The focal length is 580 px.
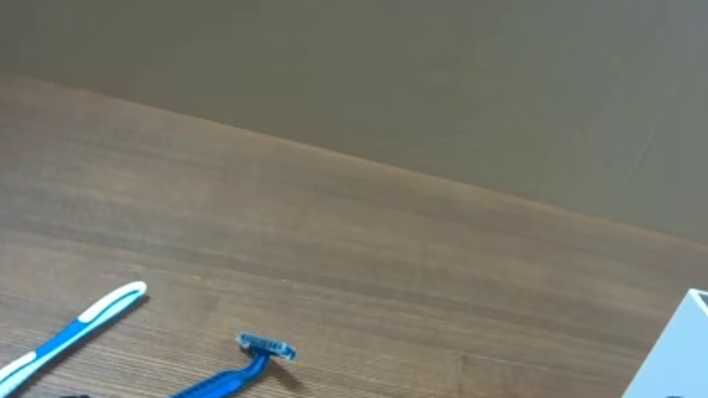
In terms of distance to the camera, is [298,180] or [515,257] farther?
[298,180]

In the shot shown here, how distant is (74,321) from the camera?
325 millimetres

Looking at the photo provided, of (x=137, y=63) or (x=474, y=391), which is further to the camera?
(x=137, y=63)

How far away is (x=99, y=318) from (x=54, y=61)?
0.390 m

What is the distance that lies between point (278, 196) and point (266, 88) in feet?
0.476

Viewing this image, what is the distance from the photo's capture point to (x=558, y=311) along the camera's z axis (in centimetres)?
45.6

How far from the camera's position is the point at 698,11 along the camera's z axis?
20.98 inches

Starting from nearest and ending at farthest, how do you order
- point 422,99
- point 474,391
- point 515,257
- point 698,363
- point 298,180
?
1. point 698,363
2. point 474,391
3. point 515,257
4. point 298,180
5. point 422,99

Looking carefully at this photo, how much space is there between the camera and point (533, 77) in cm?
57.7

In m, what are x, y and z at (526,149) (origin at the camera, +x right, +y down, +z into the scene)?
(0.183, -0.052, 0.613)

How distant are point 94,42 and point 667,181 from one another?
0.618 m

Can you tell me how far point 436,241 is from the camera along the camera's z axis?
51.0cm

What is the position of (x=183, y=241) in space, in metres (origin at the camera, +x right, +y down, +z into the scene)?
(-0.124, 0.031, 0.429)

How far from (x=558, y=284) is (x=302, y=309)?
0.771 ft

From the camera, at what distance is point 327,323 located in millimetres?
383

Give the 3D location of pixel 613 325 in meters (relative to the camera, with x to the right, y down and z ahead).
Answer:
(0.210, 0.102, 0.455)

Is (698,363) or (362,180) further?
(362,180)

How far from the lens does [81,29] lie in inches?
23.65

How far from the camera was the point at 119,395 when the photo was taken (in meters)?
0.299

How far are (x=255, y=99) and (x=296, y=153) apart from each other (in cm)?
7.1

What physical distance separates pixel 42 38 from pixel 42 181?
0.742ft

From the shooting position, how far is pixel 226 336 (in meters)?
0.354

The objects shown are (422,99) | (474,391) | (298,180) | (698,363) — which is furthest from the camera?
(422,99)
